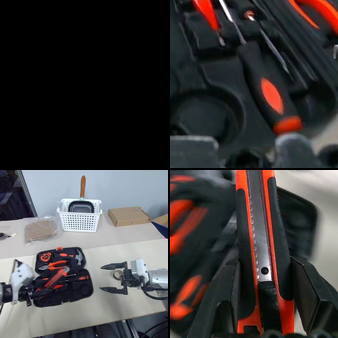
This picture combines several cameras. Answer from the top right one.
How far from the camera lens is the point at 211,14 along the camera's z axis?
0.920 ft

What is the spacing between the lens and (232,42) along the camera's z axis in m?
0.27

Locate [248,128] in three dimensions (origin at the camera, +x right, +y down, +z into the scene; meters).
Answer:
(-0.005, 0.029, 0.206)

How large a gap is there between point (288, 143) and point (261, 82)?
180 millimetres

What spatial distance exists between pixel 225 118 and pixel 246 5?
133 mm

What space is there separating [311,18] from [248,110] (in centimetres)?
14.1

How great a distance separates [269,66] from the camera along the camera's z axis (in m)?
0.25

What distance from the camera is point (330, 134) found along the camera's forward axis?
0.798 feet

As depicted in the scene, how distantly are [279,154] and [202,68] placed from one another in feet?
0.63

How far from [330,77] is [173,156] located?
21.4 centimetres

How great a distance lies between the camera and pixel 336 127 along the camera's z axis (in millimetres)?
248

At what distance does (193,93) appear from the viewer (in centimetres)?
22.1

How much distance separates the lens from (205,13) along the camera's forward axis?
0.925 feet

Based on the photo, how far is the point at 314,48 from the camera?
0.27 metres

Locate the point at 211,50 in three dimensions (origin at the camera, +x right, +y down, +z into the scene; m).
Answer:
(-0.036, -0.029, 0.255)

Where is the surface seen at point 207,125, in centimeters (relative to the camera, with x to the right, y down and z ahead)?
(-3.2, 2.8, 20.9)

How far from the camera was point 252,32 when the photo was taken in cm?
27.4

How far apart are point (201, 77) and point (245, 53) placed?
0.04 m
